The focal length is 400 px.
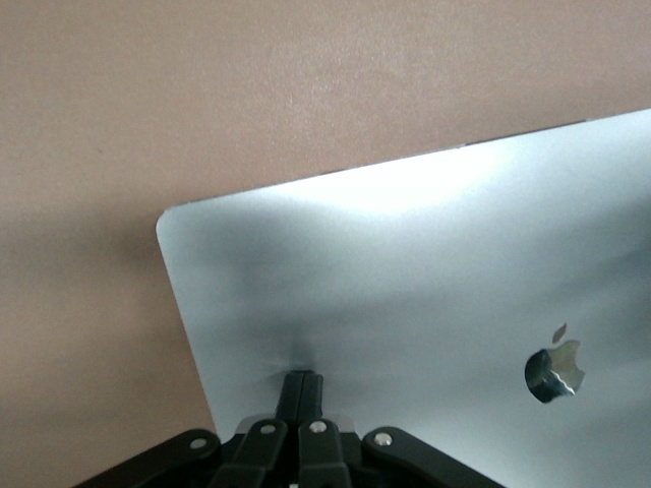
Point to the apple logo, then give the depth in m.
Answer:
[554,371], 0.187 m

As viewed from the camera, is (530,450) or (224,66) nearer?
(224,66)

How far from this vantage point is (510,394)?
0.18m

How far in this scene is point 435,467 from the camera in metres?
0.10

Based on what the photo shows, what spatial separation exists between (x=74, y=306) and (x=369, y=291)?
11.9cm

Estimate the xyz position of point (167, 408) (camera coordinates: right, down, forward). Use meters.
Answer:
(-0.070, 0.069, 0.170)

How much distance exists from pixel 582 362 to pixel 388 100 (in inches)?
6.06

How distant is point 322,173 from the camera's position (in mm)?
159

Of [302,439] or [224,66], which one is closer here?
[302,439]

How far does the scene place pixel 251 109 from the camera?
0.15 metres

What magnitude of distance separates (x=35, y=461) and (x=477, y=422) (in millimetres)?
197

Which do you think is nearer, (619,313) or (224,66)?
(224,66)

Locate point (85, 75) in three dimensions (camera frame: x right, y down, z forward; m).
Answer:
(-0.087, -0.062, 0.140)

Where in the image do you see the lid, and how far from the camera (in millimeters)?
(407, 264), 164 millimeters

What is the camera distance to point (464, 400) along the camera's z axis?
0.18m

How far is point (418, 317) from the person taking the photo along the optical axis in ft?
0.56

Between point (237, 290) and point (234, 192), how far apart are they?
38 millimetres

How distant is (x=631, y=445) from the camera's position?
203 millimetres

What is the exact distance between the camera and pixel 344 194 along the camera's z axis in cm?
15.5
